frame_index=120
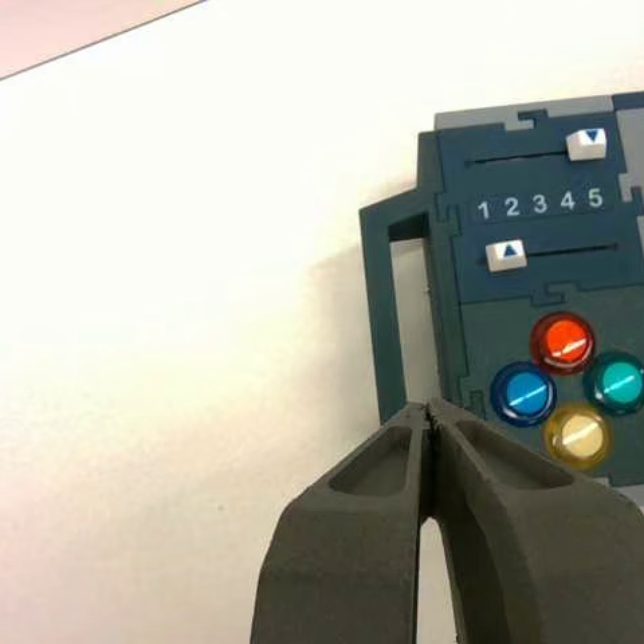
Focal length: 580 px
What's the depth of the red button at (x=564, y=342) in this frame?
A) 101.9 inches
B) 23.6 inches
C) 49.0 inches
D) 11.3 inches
D)

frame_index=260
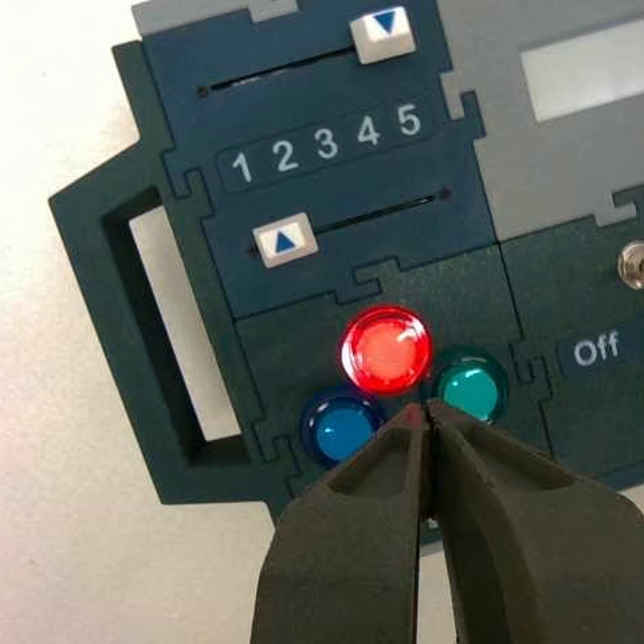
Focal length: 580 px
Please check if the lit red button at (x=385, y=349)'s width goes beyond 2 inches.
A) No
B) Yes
A)

